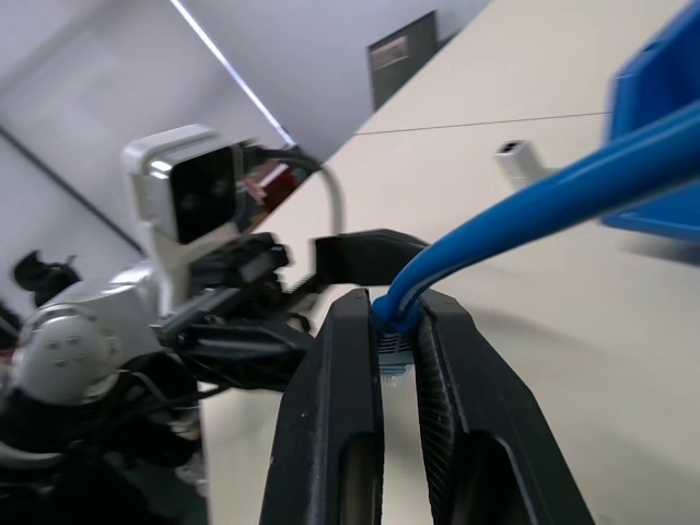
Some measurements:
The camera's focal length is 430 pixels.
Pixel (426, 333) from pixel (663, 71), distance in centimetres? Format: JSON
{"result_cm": 19.7}
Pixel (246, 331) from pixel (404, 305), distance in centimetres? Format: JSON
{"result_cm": 10.7}
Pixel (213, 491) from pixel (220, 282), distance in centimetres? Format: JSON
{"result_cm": 18.3}
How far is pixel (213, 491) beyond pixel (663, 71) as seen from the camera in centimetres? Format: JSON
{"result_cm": 9.9}
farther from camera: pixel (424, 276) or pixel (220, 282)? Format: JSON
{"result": "pixel (220, 282)"}
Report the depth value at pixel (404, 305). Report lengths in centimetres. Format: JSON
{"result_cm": 7.7}
